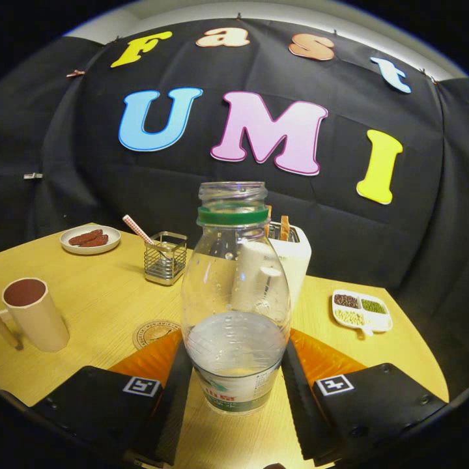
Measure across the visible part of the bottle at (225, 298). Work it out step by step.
Real span ≈ 5.2 cm
Endpoints: (182, 298), (289, 298)
Span in the image = 289 - 182 = 107 px
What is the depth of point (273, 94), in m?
0.537
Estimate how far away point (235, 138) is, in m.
0.596
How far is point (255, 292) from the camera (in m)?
0.091
